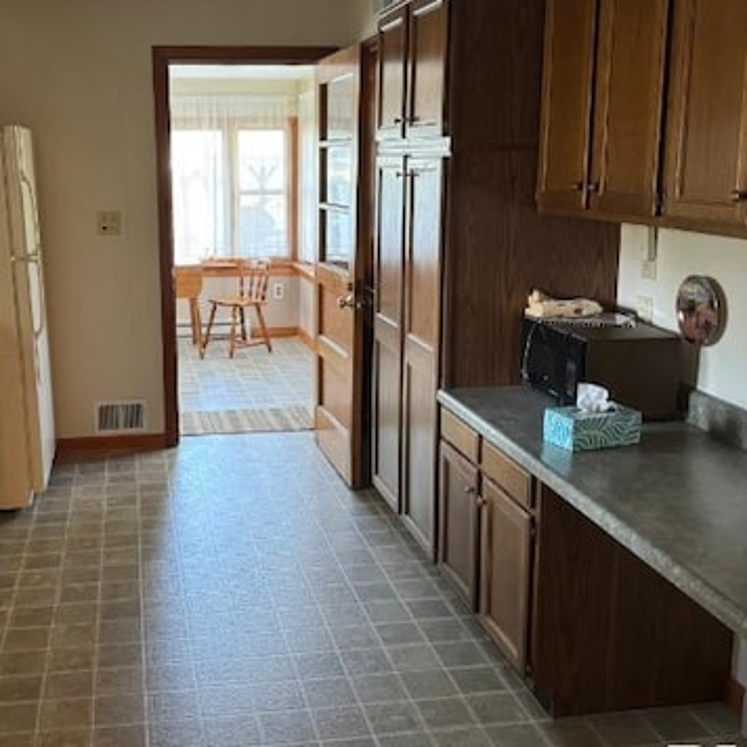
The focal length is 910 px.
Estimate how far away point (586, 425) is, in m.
2.506
